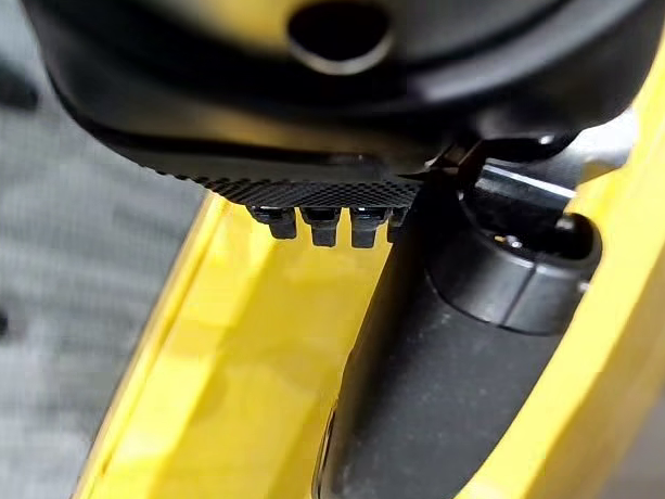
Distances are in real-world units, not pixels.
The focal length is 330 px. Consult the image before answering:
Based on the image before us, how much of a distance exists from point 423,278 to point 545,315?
2.3 cm

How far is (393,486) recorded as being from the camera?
0.293ft

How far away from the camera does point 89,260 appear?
577 millimetres

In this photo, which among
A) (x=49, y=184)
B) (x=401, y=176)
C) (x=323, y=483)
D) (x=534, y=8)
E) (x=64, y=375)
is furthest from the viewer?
(x=64, y=375)

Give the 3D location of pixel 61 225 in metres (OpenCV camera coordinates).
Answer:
(-0.422, -0.037, 0.542)

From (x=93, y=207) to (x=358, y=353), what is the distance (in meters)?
0.615

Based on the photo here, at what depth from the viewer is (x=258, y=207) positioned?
125 millimetres

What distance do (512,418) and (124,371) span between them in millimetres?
777

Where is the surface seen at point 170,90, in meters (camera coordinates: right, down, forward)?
(-0.022, -0.022, 0.048)

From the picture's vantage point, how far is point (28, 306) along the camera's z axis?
554 mm

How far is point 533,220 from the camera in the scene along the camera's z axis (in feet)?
0.218

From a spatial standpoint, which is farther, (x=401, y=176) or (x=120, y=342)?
(x=120, y=342)

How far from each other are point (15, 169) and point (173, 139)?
615mm

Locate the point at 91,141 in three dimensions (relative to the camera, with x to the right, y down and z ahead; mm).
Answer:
(-362, -162, 527)

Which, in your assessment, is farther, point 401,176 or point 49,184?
point 49,184

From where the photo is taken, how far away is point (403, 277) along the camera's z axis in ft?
0.231

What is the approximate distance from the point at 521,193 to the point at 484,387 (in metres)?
0.042

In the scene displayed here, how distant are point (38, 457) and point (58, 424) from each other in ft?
0.265

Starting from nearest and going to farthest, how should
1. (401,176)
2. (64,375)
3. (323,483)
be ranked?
(401,176)
(323,483)
(64,375)

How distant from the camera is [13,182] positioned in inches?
19.59

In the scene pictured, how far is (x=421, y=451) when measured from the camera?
0.265ft

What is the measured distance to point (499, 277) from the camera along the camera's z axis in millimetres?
58

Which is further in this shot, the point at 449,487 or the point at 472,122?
the point at 449,487
